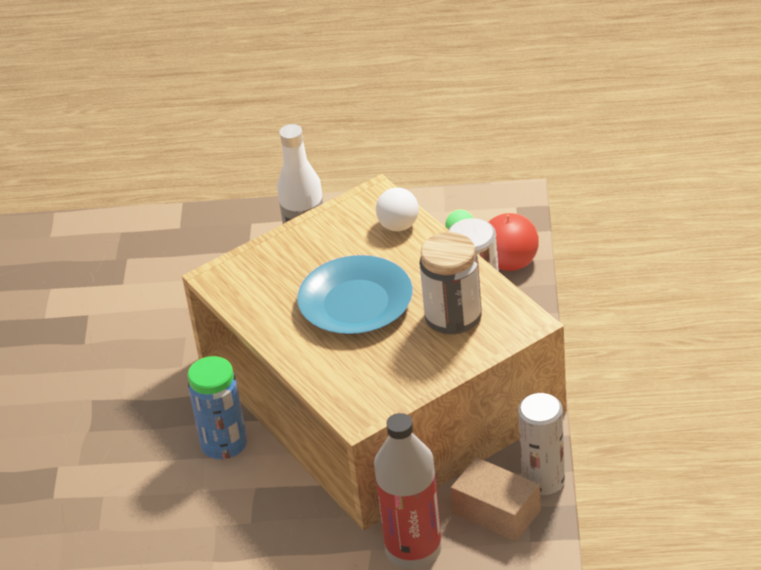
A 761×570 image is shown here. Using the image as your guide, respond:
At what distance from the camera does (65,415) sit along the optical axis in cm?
270.3

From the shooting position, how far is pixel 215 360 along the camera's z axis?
256.0cm

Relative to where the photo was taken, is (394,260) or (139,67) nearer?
(394,260)

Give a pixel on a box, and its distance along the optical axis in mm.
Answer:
[496,499], 2462 mm

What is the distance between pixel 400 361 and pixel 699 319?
1.36 meters

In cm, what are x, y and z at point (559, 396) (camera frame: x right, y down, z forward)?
(22.8, 14.3, 260.2)

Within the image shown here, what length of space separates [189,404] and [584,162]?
5.302 ft

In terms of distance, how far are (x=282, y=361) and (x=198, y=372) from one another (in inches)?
4.31

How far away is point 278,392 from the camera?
2.68 metres

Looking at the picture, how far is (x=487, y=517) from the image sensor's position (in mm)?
2478

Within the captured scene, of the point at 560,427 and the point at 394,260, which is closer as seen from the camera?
the point at 560,427

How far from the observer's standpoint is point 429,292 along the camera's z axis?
2493 mm

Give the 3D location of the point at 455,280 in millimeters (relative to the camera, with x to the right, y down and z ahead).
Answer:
(90, -6, 2466)

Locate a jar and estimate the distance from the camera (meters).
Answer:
[450, 283], 2.468 meters

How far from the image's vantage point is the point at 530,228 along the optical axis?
9.204 feet

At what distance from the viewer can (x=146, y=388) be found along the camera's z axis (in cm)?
272.8

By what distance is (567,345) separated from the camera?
372.5 centimetres

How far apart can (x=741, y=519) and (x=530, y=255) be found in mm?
821
